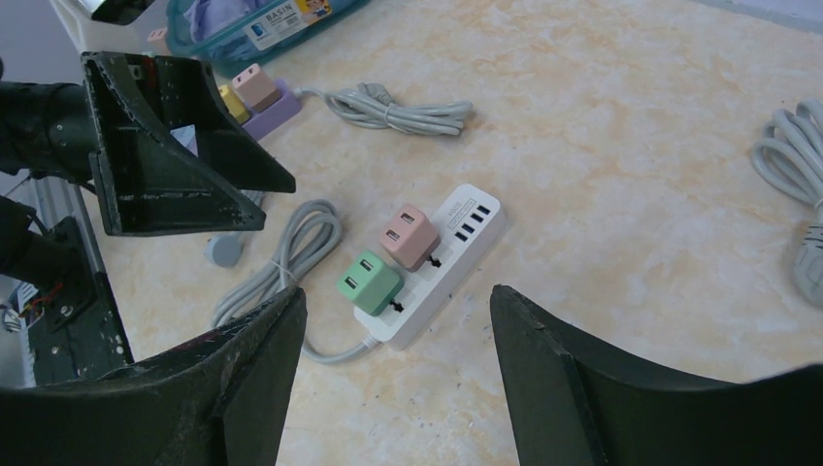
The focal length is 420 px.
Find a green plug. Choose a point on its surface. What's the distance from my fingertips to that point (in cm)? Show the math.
Where the fingertips would meet: pixel (400, 294), depth ≈ 14.9 cm
Green plug: pixel (370, 283), depth ≈ 32.3 cm
Ahead = object depth - fingertip depth = 32.3 - 14.9 = 17.4 cm
Right of the fingertips ≈ -2.8 cm
Down from the fingertips ≈ 1.6 cm
Distance = √(ahead² + right² + down²) = √(17.4² + (-2.8)² + 1.6²) = 17.7 cm
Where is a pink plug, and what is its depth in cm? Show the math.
Position in the image: (410, 238)
Edge pixels: (391, 256), (428, 219)
Apparent size = √((428 - 391)² + (256 - 219)²) = 52 px
Real size ≈ 4.1 cm
Depth = focal length · real size / apparent size = 420 · 4.1 / 52 = 33.1 cm
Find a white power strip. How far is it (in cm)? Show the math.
Position in the image: (470, 217)
Edge pixels: (374, 336), (492, 196)
Apparent size = √((492 - 374)² + (336 - 196)²) = 183 px
Real size ≈ 15.8 cm
Depth = focal length · real size / apparent size = 420 · 15.8 / 183 = 36.3 cm
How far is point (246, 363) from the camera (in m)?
0.094
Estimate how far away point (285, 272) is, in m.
0.435
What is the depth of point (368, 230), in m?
0.442
